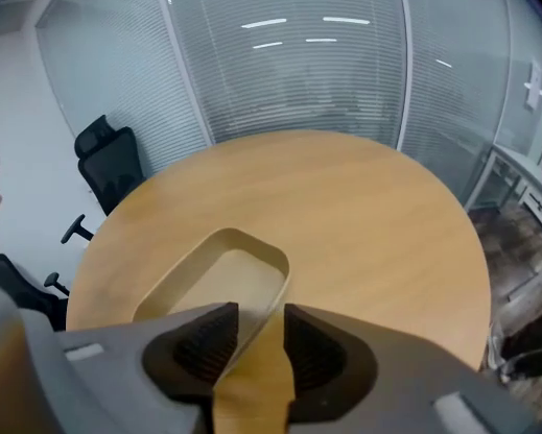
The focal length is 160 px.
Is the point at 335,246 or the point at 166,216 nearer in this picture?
the point at 335,246

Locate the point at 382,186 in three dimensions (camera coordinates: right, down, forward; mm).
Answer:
(221, -63, 277)

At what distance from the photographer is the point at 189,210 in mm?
312

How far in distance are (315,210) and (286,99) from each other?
2.350 ft

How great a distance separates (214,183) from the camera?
38.8 centimetres

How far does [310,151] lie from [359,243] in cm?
34.5

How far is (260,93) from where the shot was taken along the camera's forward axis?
2.176 feet

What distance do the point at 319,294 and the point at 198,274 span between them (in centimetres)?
14.7

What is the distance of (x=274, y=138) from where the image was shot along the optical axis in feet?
2.053

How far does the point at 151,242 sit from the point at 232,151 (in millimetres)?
451

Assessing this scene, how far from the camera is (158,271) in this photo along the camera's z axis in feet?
0.647

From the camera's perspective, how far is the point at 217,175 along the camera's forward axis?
422 millimetres

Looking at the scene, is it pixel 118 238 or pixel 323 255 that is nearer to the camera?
pixel 323 255

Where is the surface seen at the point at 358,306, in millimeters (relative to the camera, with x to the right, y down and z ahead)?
(88, 86, 131)

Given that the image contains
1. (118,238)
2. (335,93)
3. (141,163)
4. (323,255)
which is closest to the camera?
(323,255)

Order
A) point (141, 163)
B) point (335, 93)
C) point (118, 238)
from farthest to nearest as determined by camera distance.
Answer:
point (141, 163) > point (335, 93) > point (118, 238)

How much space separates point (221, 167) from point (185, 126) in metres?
0.571

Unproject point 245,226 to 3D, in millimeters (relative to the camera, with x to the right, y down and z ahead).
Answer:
(-39, 15, 244)

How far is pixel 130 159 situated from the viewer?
73.3 centimetres

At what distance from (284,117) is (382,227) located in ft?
2.508

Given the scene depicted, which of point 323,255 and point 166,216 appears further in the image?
point 166,216

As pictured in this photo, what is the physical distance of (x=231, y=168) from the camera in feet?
1.451

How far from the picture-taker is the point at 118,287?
179 millimetres
